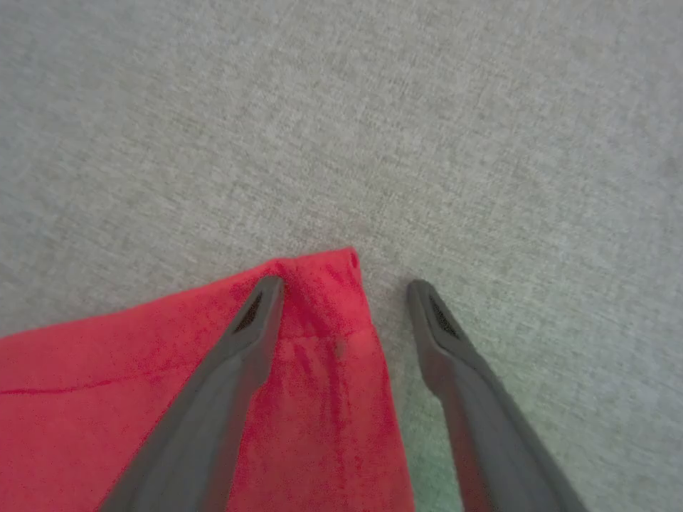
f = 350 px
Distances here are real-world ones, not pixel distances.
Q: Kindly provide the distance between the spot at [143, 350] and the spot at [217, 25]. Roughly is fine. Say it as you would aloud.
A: Ninety-eight millimetres.
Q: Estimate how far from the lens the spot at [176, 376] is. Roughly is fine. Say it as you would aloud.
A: Ninety-three millimetres.
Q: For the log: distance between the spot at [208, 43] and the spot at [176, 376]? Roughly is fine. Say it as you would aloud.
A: Ninety-seven millimetres.
